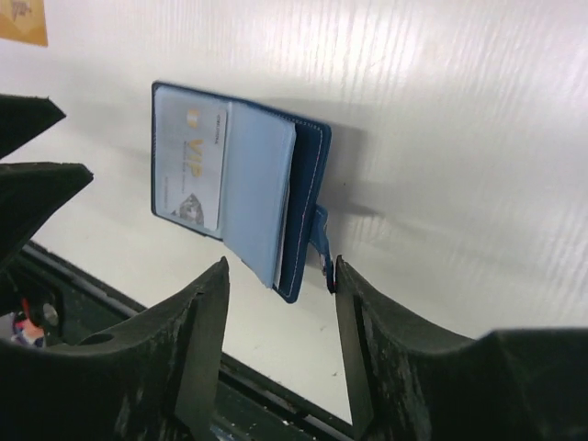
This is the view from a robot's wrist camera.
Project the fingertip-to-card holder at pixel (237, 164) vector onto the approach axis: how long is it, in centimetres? 9.5
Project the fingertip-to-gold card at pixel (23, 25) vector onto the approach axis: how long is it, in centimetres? 26.1
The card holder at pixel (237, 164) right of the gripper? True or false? False
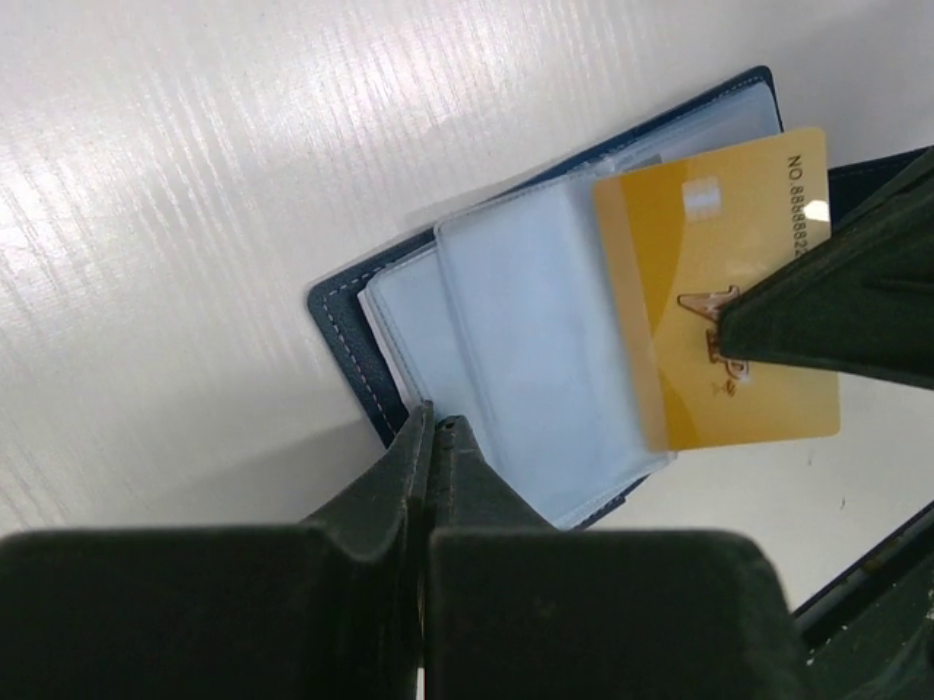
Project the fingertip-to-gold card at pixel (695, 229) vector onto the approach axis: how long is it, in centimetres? 4.0
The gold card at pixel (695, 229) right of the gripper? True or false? True
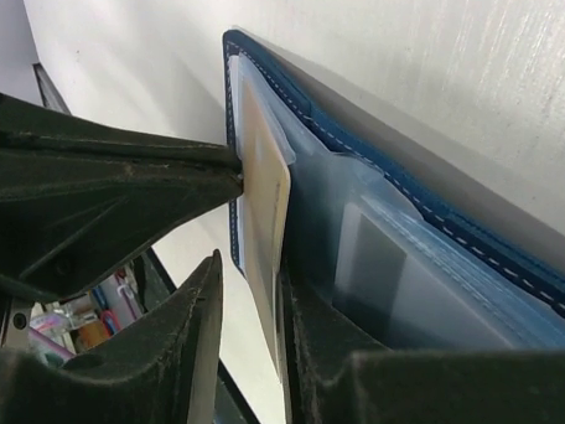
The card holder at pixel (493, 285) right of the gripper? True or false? True
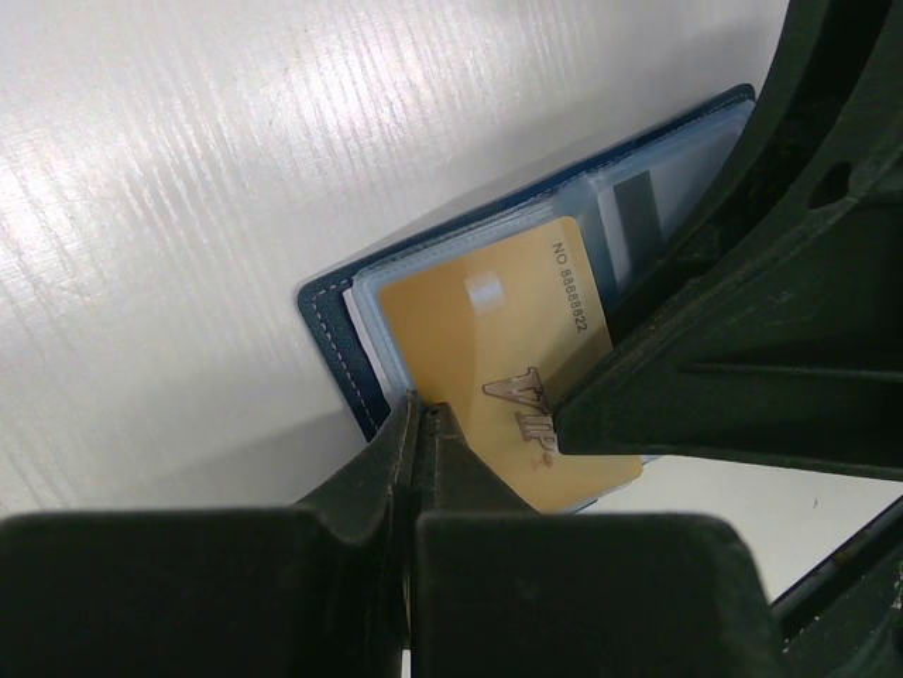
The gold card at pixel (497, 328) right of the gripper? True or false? True
